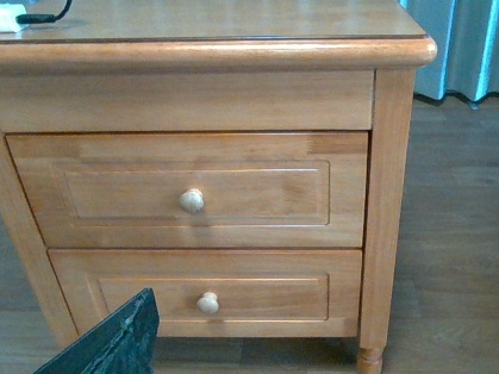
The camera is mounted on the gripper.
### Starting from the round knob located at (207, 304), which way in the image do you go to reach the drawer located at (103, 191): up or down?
up

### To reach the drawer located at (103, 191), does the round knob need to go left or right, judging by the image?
left

